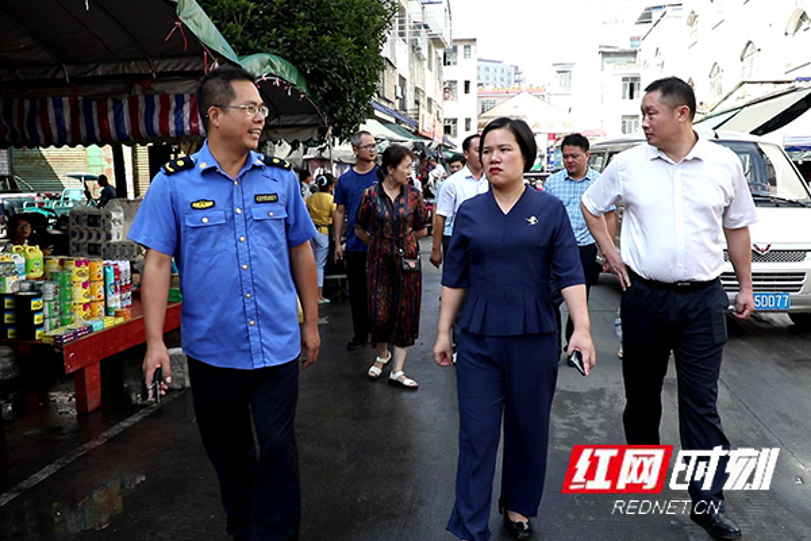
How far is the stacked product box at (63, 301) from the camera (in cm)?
487.9
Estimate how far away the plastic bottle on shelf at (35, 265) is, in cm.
493.0
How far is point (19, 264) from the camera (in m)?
4.828
